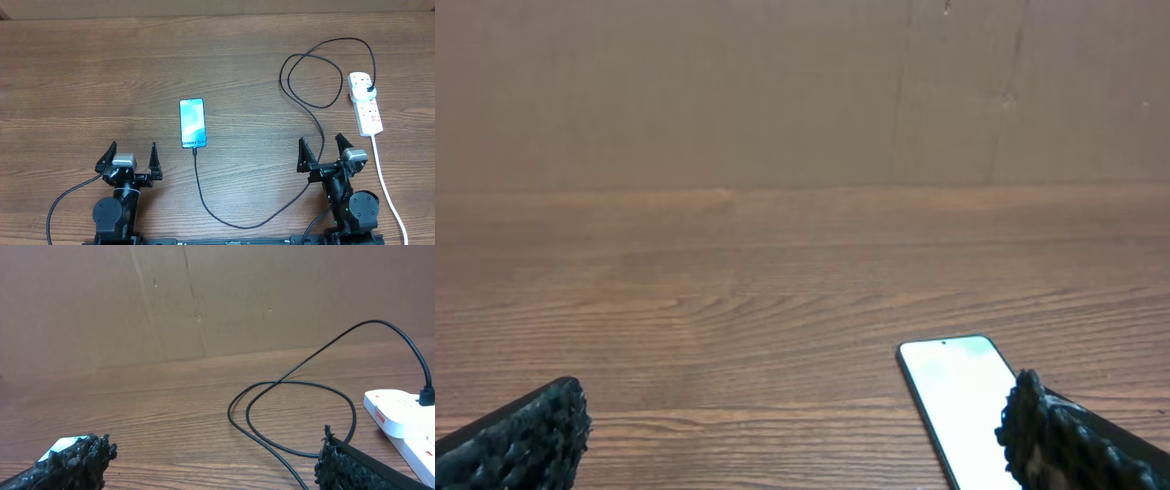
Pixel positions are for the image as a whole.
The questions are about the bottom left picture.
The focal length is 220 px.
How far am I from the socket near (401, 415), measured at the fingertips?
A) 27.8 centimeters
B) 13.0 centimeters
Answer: A) 27.8 centimeters
